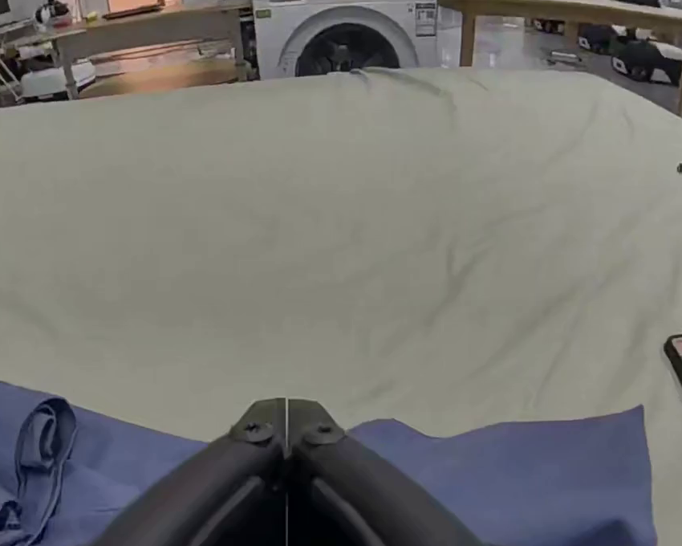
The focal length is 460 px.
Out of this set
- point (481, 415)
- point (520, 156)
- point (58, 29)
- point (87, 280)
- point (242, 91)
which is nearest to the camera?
point (481, 415)

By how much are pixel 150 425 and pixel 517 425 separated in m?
0.217

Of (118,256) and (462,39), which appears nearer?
(118,256)

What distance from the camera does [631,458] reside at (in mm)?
219

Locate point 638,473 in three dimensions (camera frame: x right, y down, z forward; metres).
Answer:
(0.167, 0.116, 0.209)

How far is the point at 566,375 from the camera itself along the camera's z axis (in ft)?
0.945

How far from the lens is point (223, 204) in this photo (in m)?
0.484

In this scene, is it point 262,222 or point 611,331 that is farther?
point 262,222

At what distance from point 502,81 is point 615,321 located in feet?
2.415

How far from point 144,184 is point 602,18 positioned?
5.056 feet

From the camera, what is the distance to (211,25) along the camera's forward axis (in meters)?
1.383

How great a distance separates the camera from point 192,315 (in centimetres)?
34.1

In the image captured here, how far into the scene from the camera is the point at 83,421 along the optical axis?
9.74 inches

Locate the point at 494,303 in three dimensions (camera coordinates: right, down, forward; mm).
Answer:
(121, 26, 348)

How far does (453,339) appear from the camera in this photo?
32.1cm

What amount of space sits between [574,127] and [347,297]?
1.796 feet

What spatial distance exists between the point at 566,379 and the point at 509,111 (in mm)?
579

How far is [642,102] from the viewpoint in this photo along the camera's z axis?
81.3cm

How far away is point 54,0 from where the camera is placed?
2813 millimetres

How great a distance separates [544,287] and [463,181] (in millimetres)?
198

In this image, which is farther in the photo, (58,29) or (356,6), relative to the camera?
(58,29)

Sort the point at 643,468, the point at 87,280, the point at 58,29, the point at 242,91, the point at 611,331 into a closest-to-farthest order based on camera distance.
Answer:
1. the point at 643,468
2. the point at 611,331
3. the point at 87,280
4. the point at 242,91
5. the point at 58,29

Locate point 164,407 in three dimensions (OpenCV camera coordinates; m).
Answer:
(-0.110, 0.089, 0.271)
